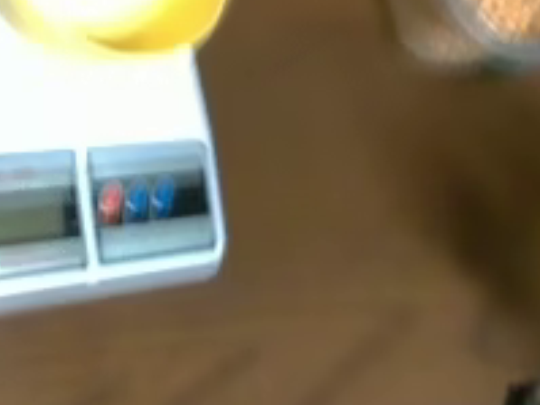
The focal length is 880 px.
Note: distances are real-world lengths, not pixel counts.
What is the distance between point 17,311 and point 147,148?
0.10m

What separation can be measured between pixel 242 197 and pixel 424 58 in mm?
172

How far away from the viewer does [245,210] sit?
0.48m

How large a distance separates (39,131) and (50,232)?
0.05 metres

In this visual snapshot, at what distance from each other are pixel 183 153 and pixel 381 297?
15.5cm

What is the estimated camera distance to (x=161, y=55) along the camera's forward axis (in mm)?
375

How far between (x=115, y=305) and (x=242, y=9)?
195 mm

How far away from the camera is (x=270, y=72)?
1.698 ft

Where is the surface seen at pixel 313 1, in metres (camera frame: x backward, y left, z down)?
(-0.551, -0.025, -0.124)

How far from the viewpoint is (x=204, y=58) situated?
492mm

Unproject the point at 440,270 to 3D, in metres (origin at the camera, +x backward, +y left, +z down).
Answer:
(-0.561, -0.098, 0.039)

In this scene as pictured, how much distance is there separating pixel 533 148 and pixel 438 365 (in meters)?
0.18

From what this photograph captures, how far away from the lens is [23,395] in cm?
38.9

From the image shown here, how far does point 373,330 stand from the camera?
0.52 meters

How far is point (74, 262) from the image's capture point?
0.40 metres

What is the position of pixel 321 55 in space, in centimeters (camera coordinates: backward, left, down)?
(-54.5, -2.9, -8.9)

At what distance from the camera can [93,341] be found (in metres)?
0.42

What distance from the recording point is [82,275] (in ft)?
1.32
